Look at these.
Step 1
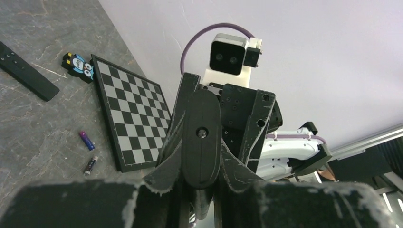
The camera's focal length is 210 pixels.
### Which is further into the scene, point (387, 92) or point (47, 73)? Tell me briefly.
I think point (387, 92).

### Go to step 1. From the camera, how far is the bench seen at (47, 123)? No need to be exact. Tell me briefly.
About 368 millimetres.

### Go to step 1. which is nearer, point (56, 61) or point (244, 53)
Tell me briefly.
Point (244, 53) is nearer the lens.

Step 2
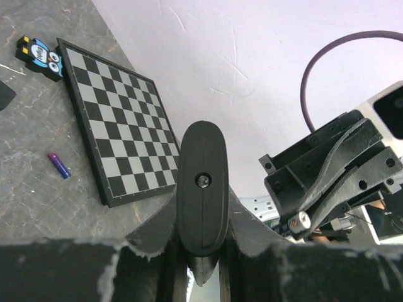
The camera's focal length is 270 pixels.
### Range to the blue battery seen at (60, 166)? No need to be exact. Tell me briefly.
Depth: 401 millimetres.

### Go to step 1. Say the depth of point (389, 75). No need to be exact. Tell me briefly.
About 690 millimetres.

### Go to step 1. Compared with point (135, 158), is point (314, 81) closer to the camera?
No

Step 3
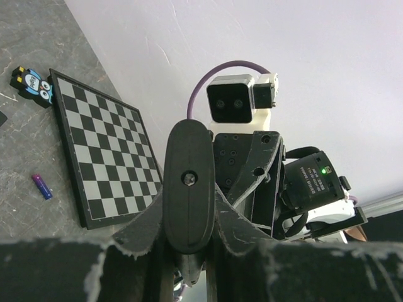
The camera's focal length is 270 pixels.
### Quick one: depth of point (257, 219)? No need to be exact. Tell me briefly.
Roughly 216 millimetres.

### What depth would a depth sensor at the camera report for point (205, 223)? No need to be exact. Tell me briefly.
It's roughly 73 millimetres from the lens.

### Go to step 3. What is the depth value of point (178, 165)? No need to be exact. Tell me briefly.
It's roughly 78 millimetres from the lens.

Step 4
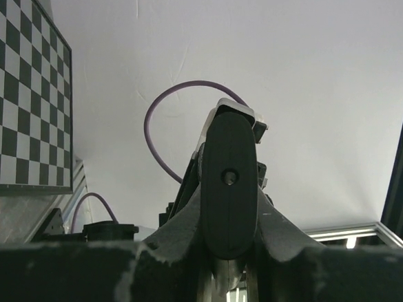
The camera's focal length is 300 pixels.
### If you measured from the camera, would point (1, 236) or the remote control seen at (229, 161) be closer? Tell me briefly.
Should be the remote control seen at (229, 161).

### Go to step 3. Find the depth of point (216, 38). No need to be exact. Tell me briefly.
The camera is 724 millimetres from point (216, 38).

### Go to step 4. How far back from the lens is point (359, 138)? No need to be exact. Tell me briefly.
Estimated at 850 millimetres.

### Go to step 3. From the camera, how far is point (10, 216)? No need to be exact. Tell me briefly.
Roughly 352 millimetres from the viewpoint.

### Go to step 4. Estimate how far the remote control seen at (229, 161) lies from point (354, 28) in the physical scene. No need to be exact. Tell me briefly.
Roughly 833 millimetres.

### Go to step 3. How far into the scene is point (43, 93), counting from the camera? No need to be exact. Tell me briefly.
Point (43, 93) sits about 472 millimetres away.

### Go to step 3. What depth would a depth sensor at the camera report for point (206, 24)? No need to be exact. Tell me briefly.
Somewhere near 716 millimetres.

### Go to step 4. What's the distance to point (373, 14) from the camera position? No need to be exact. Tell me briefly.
728 millimetres.

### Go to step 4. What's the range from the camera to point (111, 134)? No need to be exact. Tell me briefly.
Maybe 767 millimetres.

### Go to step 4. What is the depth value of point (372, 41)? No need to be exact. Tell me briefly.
About 752 millimetres.

